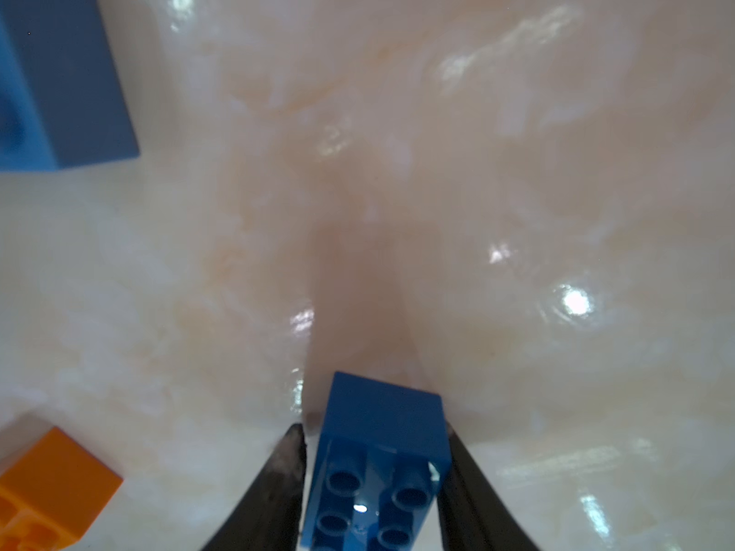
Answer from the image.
For the log: distance between the spot at pixel (531, 205) and the spot at pixel (691, 391) (m)?
0.070

How far off is the spot at pixel (691, 391) from whoever took this picture (m)?
0.086

Is the camera more than 0.03 meters away from the spot at pixel (442, 177)? (yes/no)
Yes

distance from camera to the spot at pixel (599, 185) (m)?
0.066

